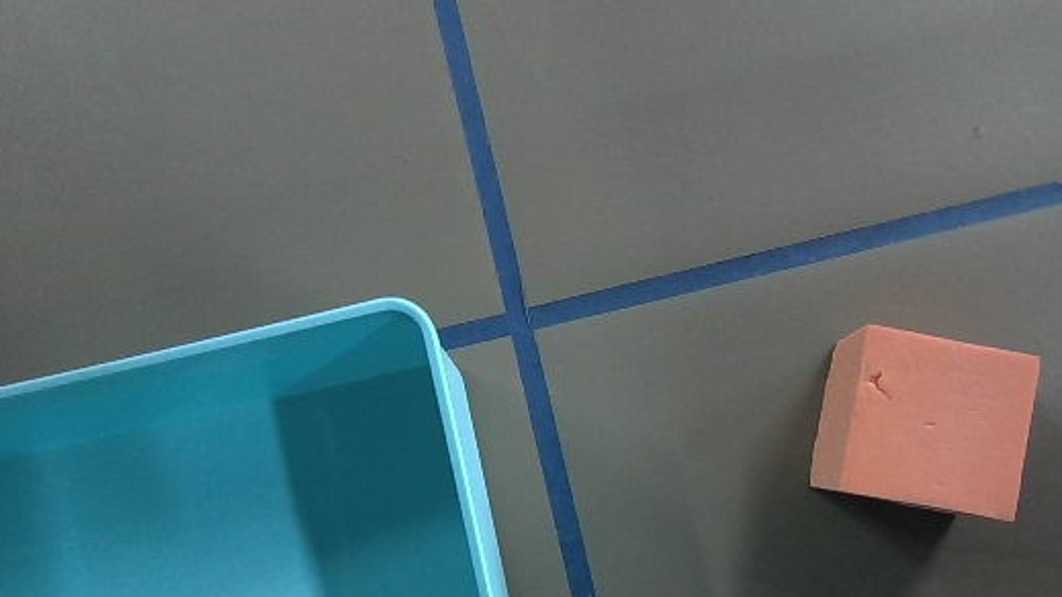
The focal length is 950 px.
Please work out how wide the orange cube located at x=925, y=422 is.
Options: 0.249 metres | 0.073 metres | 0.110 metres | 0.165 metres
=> 0.073 metres
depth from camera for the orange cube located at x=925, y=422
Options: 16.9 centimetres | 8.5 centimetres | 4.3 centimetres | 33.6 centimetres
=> 33.6 centimetres
